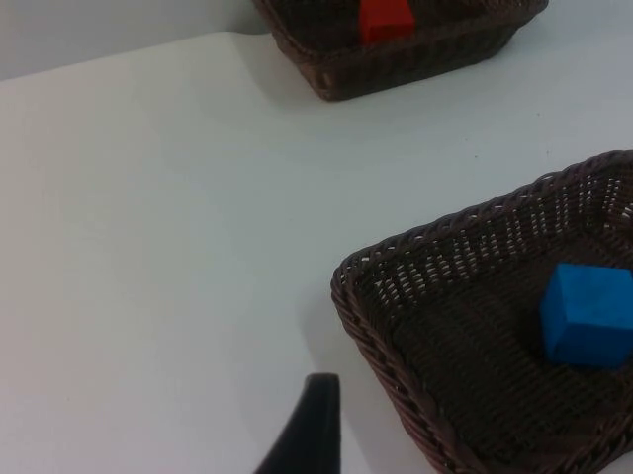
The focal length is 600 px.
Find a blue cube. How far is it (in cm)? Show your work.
Position in the image: (588, 314)
Edges: (586, 266), (586, 364)
Apparent span = 364 - 266 = 98 px
Physical span ≈ 6.9 cm
Depth = focal length · physical span / apparent span = 600 · 6.9 / 98 = 42.2 cm
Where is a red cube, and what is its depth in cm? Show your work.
Position in the image: (385, 20)
Edges: (358, 23), (414, 23)
Apparent span = 414 - 358 = 56 px
Physical span ≈ 6.1 cm
Depth = focal length · physical span / apparent span = 600 · 6.1 / 56 = 65.4 cm
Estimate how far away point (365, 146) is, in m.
0.60
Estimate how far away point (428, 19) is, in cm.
72.7
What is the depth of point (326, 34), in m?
0.71
